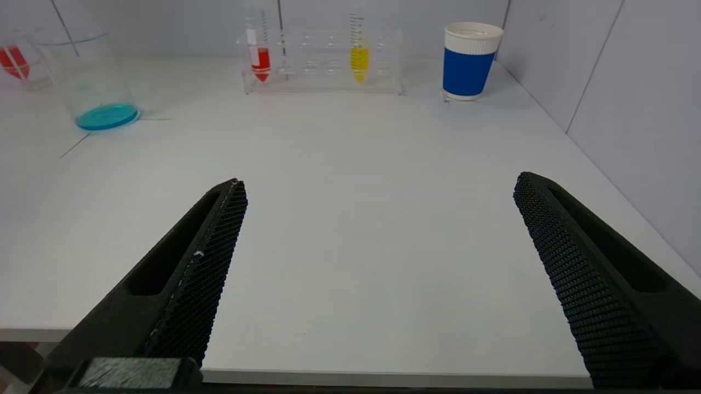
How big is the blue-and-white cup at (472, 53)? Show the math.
Real size ≈ 10.9 cm
Edge pixels: (471, 99), (474, 22)
Size in pixels = √((474 − 471)² + (99 − 22)²) = 77 px
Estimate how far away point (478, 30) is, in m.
0.503
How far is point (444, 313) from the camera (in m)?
0.243
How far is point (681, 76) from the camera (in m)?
0.288
